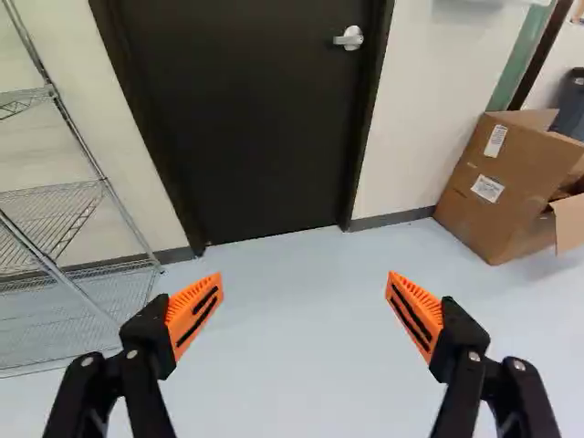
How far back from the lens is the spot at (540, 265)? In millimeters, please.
About 1204 millimeters from the camera.
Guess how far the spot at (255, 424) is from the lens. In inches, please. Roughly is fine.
About 28 inches from the camera.
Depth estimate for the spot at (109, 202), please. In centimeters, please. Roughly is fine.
It's about 95 centimeters away.
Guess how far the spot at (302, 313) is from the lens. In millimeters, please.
The camera is 1012 millimeters from the spot at (302, 313).
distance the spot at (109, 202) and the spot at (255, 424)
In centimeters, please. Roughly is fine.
It comes to 107 centimeters.
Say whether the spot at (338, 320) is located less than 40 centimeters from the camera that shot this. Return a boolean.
False
